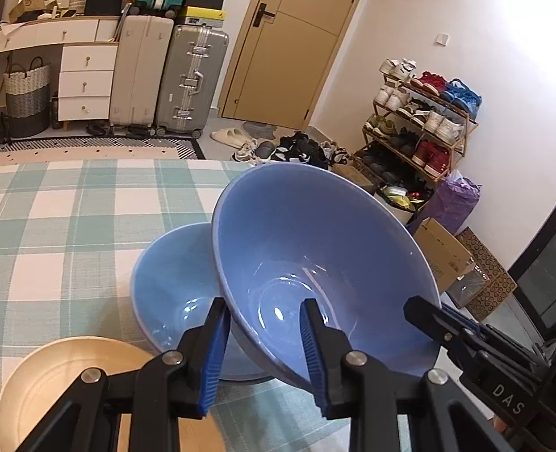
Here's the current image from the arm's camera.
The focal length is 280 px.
What is the distance between the camera and the cardboard box near (445, 258)? -> around 4.2 feet
What is the distance between the camera and the checked tablecloth near (48, 232)? -> around 1.1 feet
What is the distance between the camera and pixel (404, 118)? -> around 5.3 feet
What is the distance between the camera and pixel (204, 31)? -> around 4.4 feet
What is the distance between the camera and pixel (441, 100)? -> around 4.5 feet
What is the distance between the camera and pixel (287, 424)? -> around 0.8 feet
Say the depth of pixel (420, 204). -> around 5.0 feet
